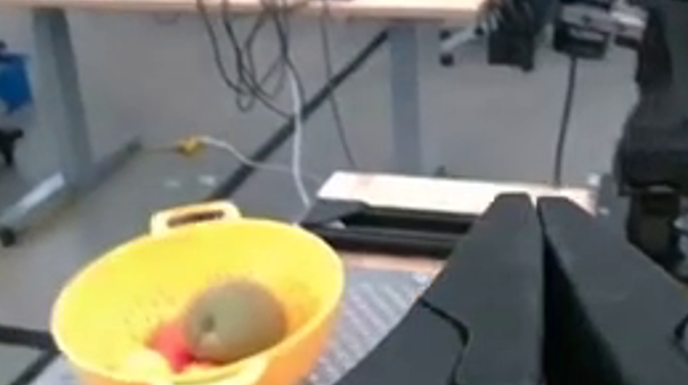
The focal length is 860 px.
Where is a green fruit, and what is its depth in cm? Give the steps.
Pixel: (235, 314)
Endpoints: (183, 337), (281, 304)
Apparent size = √((281 - 183)² + (337 - 304)²) = 103 px
True size ≈ 5.6 cm
Depth = focal length × true size / apparent size = 860 × 5.6 / 103 = 46.8 cm
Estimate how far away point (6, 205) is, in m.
2.832
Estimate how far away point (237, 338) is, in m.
0.455
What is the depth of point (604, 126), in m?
3.341
